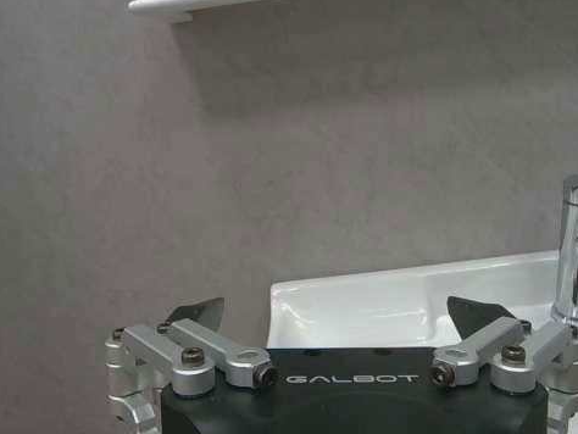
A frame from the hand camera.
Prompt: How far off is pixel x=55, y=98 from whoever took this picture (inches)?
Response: Pixel x=55, y=98 sits about 24.9 in away.

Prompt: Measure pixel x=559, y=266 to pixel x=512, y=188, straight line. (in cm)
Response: roughly 11.6 cm

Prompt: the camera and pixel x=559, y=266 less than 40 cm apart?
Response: No.

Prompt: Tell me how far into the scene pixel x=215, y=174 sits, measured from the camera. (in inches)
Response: Estimated at 25.6 in.

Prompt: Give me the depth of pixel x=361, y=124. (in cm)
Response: 61.6 cm or so.

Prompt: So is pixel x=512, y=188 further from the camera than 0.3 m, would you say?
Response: Yes.

